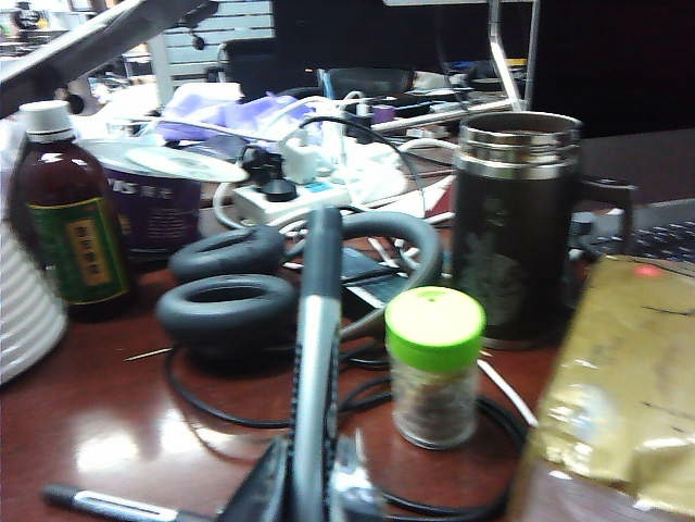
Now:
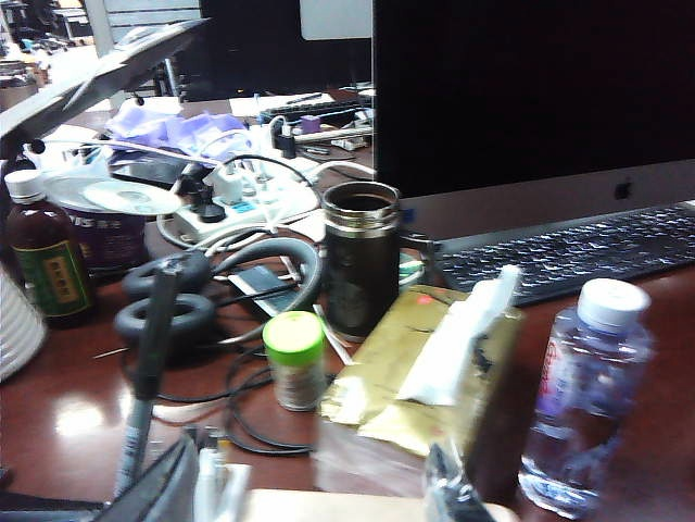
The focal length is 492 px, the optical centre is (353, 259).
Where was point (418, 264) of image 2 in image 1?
hidden
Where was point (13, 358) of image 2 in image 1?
[18, 354]
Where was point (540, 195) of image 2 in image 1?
out of view
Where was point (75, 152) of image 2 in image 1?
[121, 128]
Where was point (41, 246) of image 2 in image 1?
[64, 202]
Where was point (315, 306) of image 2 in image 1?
hidden
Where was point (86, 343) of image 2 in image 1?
[118, 341]
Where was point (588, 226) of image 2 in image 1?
out of view
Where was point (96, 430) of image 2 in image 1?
[120, 465]
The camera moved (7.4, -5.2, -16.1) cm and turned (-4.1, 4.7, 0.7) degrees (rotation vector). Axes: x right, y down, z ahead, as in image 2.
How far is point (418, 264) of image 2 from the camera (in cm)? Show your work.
Match in image 1: hidden, so can't triangulate
Estimated depth ≈ 63.1 cm
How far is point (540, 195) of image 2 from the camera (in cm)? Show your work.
Match in image 1: out of view, so can't triangulate
Estimated depth ≈ 58.8 cm
